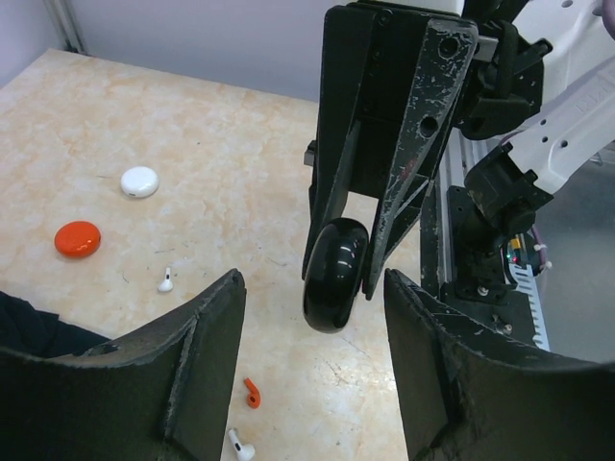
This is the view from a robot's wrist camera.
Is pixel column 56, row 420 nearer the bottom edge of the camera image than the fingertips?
Yes
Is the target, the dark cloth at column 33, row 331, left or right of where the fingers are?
Left
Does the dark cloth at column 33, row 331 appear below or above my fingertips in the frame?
Below
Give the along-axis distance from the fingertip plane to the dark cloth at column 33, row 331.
0.070 m
